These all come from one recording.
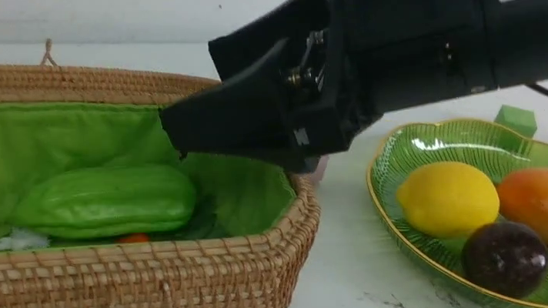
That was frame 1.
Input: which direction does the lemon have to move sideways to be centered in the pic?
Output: Left
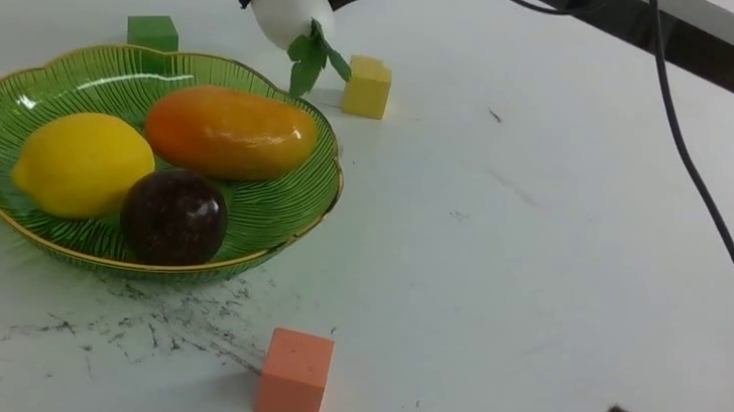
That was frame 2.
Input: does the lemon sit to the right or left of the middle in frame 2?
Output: Left
